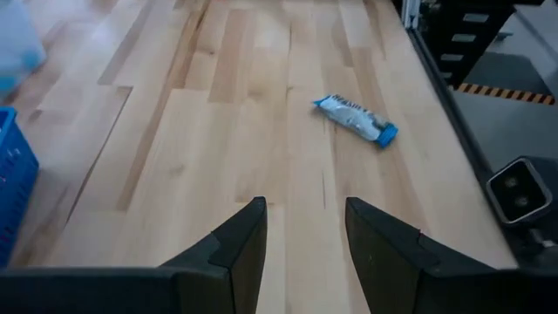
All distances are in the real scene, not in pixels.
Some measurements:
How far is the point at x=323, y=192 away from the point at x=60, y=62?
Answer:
It's about 35 centimeters.
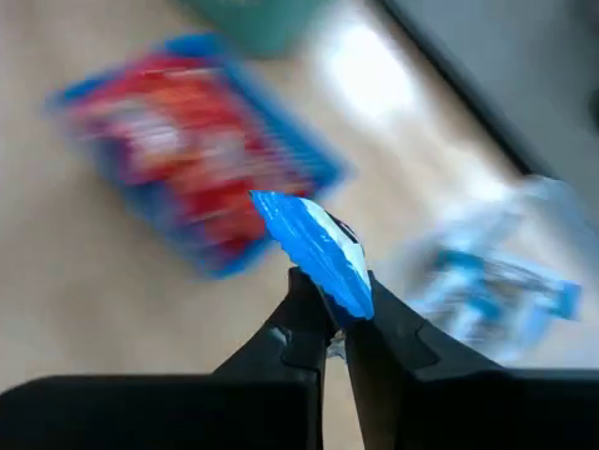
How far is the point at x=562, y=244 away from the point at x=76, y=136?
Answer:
It's about 39 centimeters.
